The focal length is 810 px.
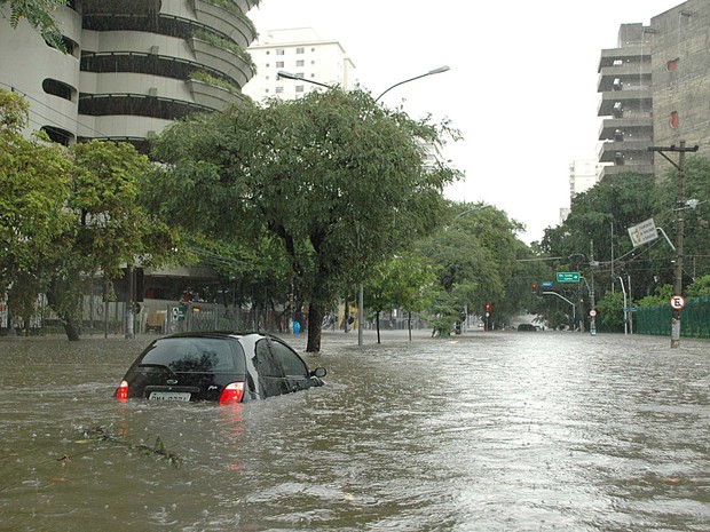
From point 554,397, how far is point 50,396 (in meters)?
7.65

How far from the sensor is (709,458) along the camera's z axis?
24.0 ft

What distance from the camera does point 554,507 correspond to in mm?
5301

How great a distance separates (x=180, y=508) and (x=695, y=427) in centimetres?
664

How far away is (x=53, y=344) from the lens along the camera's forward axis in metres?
31.2

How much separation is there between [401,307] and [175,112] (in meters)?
27.6

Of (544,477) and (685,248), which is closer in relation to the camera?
(544,477)

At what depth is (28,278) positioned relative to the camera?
32.5m

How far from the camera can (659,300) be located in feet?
215

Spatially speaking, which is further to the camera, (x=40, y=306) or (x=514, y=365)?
(x=40, y=306)

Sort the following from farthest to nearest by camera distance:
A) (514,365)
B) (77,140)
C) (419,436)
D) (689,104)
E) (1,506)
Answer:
(689,104)
(77,140)
(514,365)
(419,436)
(1,506)

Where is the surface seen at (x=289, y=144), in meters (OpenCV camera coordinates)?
(-1.70, -3.14, 20.95)

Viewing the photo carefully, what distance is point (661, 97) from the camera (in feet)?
240

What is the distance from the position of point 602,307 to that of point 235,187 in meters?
60.7

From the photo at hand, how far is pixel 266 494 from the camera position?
561cm

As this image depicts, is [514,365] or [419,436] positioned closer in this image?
[419,436]

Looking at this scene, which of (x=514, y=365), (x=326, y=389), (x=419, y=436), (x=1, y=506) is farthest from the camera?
(x=514, y=365)

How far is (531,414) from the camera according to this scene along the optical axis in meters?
10.4

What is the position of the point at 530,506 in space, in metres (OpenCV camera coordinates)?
(1.16, 1.58, 5.33)

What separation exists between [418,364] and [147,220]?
15635mm

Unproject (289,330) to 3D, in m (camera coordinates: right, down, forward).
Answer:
(-5.66, 5.51, 69.62)

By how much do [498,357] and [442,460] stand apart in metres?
19.4

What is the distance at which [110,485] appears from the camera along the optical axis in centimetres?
583
